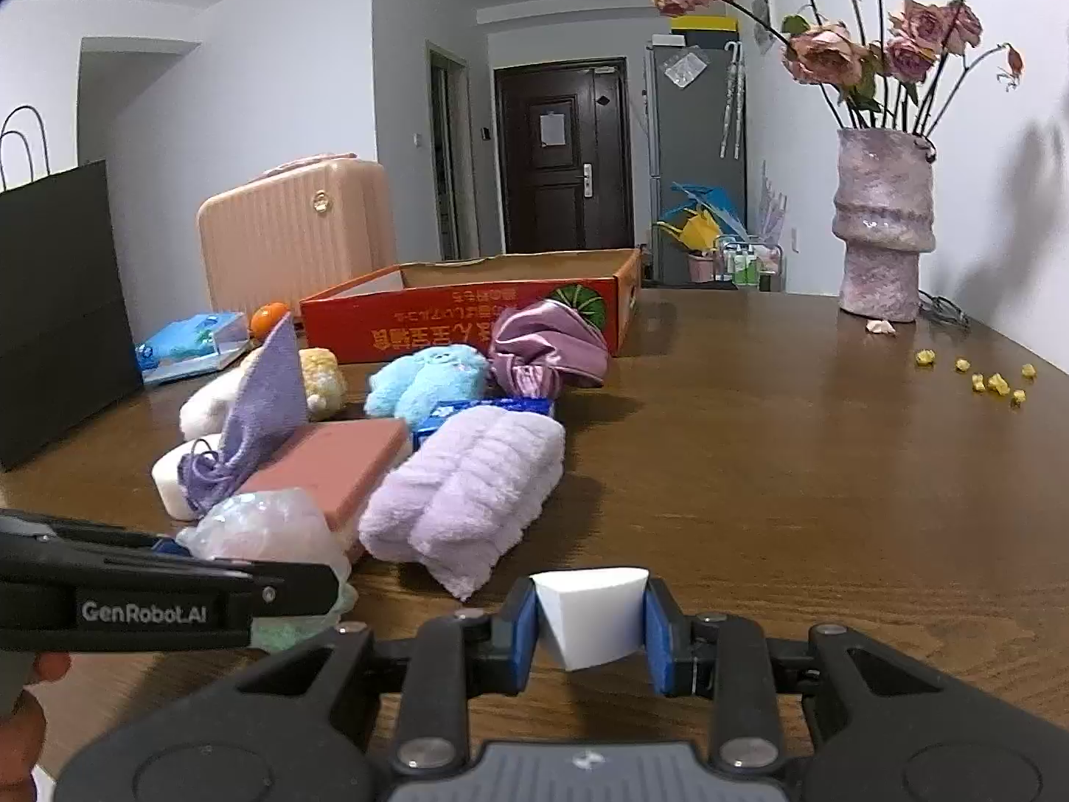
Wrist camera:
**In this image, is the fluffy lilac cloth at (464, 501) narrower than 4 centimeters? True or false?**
false

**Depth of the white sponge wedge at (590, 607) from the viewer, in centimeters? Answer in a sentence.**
The white sponge wedge at (590, 607) sits 12.4 centimeters from the camera.

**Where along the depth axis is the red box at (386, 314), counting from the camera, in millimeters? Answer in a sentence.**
Along the camera's viewing axis, the red box at (386, 314) is 483 millimeters out.

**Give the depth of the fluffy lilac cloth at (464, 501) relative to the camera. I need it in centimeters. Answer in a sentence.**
Measured from the camera, the fluffy lilac cloth at (464, 501) is 20.4 centimeters away.

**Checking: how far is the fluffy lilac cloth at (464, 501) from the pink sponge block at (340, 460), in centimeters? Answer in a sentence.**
The estimated distance from the pink sponge block at (340, 460) to the fluffy lilac cloth at (464, 501) is 9.2 centimeters.

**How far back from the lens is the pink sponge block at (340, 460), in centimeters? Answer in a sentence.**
The camera is separated from the pink sponge block at (340, 460) by 25.3 centimeters.

